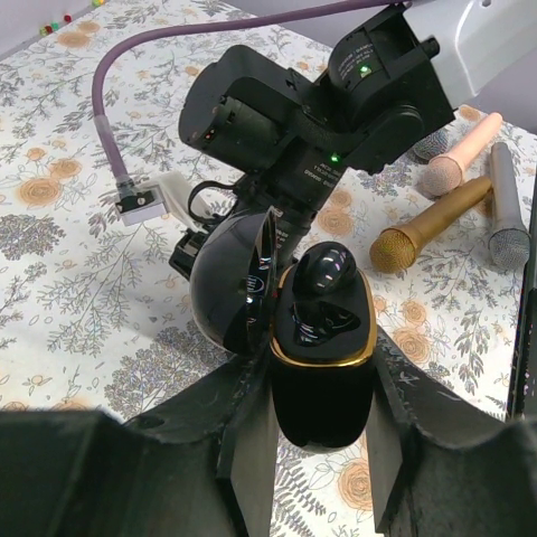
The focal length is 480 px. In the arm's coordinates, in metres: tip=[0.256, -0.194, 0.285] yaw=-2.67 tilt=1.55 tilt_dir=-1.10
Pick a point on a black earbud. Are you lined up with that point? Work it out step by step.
Black earbud: at (328, 263)
Where the gripper would land, going straight down: (321, 334)
Gap right in the picture: about -0.007 m
Gap up in the picture: about -0.005 m (measured in the arm's xy plane; from this camera angle, the point appears above the landing spot)
Picture right, in the arm's axes = (cos(yaw), sin(yaw)) = (cos(-2.67), sin(-2.67)) = (-0.891, -0.454)
Picture up, in the arm's axes = (-sin(yaw), cos(yaw)) = (0.454, -0.891)
Move = gap right * picture right + gap up * picture up = -0.007 * (-0.891, -0.454) + (-0.005) * (0.454, -0.891) = (0.004, 0.008) m
Target = tip + move = (0.256, -0.194) + (0.004, 0.008) = (0.260, -0.186) m
Length of the move = sqrt(0.004^2 + 0.008^2) = 0.009 m
Lined up (within 0.02 m)? 0.009 < 0.02, so yes
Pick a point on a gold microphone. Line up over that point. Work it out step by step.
Gold microphone: at (404, 239)
Where the gripper would land, going straight down: (321, 334)
Gap right in the picture: about 0.130 m
Gap up in the picture: about 0.267 m
Picture right, in the arm's axes = (cos(yaw), sin(yaw)) = (cos(-2.67), sin(-2.67)) = (-0.891, -0.454)
Picture up, in the arm's axes = (-sin(yaw), cos(yaw)) = (0.454, -0.891)
Move = gap right * picture right + gap up * picture up = 0.130 * (-0.891, -0.454) + 0.267 * (0.454, -0.891) = (0.005, -0.297) m
Target = tip + move = (0.256, -0.194) + (0.005, -0.297) = (0.261, -0.491) m
Length of the move = sqrt(0.005^2 + (-0.297)^2) = 0.297 m
Lined up before moving (within 0.02 m)? 0.297 >= 0.02, so no
